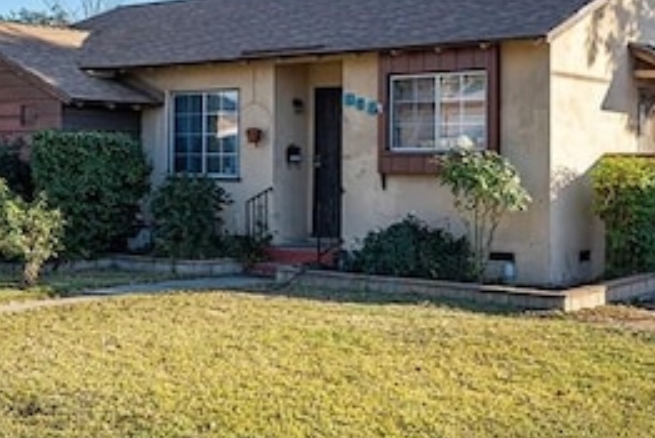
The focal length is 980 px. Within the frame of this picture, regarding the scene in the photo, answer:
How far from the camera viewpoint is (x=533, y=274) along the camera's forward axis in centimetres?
1256

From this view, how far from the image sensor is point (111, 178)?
14.5m

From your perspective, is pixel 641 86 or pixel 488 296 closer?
pixel 488 296

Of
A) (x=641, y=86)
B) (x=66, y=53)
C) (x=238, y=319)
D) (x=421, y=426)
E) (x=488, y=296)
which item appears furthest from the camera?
(x=66, y=53)

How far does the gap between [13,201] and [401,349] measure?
6.59 m

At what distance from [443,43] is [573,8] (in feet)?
5.63

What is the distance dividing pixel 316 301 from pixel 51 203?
498 centimetres

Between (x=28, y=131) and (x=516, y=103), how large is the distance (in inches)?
316

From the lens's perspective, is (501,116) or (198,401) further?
(501,116)

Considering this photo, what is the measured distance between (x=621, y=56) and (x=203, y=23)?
758 centimetres

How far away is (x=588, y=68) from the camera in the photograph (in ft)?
42.7

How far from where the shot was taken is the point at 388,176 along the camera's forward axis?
44.1ft

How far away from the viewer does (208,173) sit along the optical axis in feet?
51.1

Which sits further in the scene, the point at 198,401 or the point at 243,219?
the point at 243,219

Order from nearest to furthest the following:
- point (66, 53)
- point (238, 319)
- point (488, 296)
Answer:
point (238, 319) < point (488, 296) < point (66, 53)

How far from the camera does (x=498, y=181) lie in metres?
11.7

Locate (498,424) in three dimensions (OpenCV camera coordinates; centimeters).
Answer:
(103, 122, 598)

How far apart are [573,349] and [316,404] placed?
3.01m

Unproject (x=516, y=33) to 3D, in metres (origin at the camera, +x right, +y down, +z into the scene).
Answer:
(2.34, -2.30, 11.92)

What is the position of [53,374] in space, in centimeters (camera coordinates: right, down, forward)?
(-194, 109, 704)

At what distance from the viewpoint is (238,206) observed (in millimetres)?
15160

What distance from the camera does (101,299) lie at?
11.2 metres

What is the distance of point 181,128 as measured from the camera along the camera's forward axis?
52.5 feet
